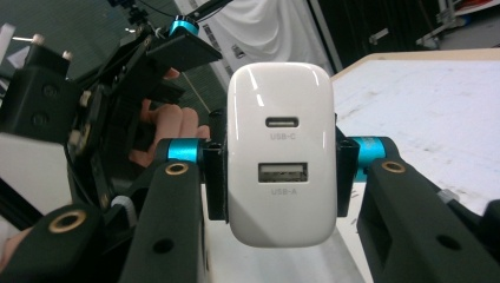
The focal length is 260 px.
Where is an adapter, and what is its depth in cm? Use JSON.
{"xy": [282, 178], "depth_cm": 8.2}
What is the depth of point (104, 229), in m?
0.06
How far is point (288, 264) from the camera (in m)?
0.26
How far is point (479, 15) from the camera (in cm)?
225.9
